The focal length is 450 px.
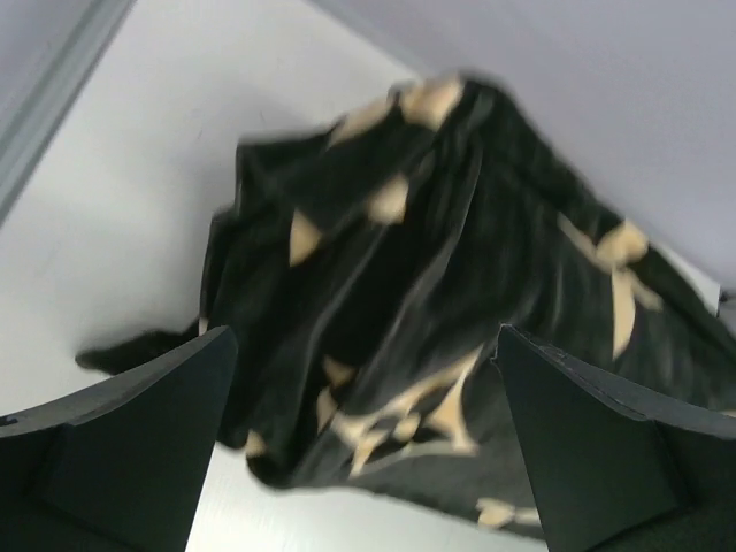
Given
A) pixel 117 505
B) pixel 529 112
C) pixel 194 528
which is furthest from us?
pixel 529 112

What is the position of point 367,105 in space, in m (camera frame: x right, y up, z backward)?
(-0.004, 0.243, -0.614)

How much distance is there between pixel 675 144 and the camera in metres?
0.620

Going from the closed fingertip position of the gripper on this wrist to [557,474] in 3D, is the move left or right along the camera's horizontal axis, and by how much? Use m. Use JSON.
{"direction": "right", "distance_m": 0.045}

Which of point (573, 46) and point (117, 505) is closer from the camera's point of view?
point (117, 505)

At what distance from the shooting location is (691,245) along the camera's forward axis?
826 mm

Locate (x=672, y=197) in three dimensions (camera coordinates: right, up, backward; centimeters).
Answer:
(48.9, 13.9, -72.3)

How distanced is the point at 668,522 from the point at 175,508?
0.327 ft

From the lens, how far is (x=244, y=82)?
21.54 inches

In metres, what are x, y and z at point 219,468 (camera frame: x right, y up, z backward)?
(-0.165, -0.203, -0.491)

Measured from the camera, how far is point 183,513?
0.110 metres

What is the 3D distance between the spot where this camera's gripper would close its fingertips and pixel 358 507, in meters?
0.476

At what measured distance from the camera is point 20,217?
44.2 cm

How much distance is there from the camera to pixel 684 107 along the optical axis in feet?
1.836

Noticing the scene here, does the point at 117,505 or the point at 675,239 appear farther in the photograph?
the point at 675,239

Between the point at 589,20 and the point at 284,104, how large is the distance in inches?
14.39

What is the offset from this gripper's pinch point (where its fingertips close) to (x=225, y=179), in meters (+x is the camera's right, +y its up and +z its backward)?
(-0.167, 0.138, -0.376)

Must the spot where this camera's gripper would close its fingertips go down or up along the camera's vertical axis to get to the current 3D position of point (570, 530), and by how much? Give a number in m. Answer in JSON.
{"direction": "down", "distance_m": 0.037}

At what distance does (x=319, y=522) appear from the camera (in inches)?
20.80

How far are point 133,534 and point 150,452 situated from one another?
0.015 meters

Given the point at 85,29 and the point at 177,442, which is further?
the point at 85,29

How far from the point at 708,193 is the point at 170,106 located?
2.529 ft

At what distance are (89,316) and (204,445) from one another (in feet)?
1.349

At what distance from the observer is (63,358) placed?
0.443m

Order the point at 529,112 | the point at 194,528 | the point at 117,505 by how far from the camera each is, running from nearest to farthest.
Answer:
the point at 117,505 → the point at 194,528 → the point at 529,112

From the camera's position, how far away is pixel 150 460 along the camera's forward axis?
94 mm

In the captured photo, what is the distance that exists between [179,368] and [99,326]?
0.422 m
